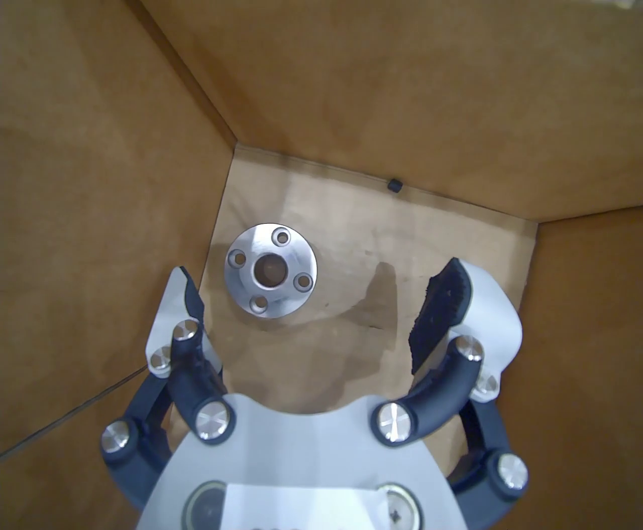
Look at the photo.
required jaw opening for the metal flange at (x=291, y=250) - 2.3 inches
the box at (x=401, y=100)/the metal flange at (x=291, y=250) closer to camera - the box
